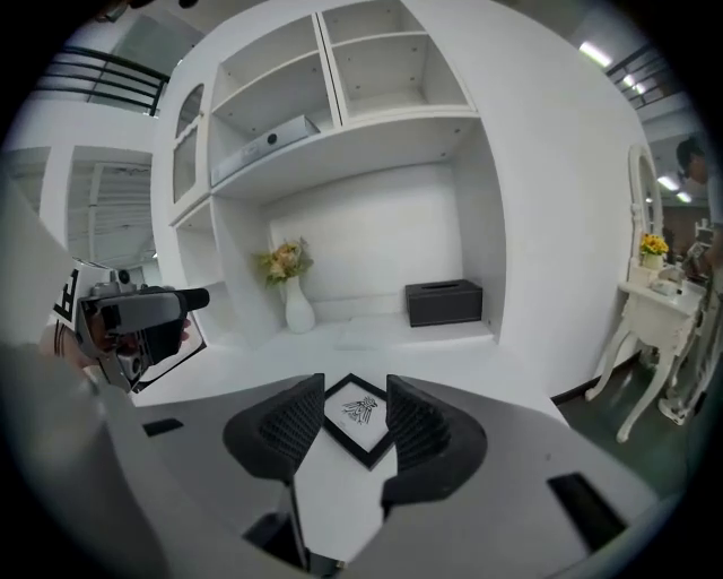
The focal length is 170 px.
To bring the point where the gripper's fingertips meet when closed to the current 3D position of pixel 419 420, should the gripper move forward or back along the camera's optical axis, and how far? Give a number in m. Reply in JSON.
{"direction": "back", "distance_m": 0.034}

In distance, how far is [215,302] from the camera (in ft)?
1.943

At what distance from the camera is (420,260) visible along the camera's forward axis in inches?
21.10

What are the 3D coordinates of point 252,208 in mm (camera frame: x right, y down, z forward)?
(-383, -298, 523)

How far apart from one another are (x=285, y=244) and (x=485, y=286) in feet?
1.962

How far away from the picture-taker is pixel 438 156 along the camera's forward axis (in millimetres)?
403

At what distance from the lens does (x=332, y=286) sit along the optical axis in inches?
24.47

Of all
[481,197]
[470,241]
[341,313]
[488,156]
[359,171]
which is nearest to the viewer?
[488,156]

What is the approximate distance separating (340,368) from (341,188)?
54.6 cm

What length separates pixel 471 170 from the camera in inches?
12.38

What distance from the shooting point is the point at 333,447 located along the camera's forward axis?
0.633ft

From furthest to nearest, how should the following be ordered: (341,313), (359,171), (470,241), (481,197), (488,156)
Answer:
(341,313)
(359,171)
(470,241)
(481,197)
(488,156)

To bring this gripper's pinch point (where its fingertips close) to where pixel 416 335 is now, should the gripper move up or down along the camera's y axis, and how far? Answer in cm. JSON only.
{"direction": "down", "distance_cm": 6.2}

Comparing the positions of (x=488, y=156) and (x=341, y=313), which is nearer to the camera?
(x=488, y=156)

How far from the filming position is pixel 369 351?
16.36 inches

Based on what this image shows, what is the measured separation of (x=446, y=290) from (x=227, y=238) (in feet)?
2.140

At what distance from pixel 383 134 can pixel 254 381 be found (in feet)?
2.105

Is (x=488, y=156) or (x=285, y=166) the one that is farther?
(x=285, y=166)

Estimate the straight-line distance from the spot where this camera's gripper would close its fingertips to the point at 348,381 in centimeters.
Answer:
25.4

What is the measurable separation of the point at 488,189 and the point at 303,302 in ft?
1.970

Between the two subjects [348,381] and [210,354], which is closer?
[348,381]

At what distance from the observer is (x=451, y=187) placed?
45.1cm

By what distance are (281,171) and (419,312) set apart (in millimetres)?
530

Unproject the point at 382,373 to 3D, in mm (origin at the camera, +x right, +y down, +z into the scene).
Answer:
(49, 172, 331)

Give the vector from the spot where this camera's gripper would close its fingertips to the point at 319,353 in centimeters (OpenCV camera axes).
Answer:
(-10.0, 11.6, 33.4)

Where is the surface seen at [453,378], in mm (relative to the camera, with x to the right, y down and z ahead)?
(179, 164, 277)

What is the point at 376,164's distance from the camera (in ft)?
1.441
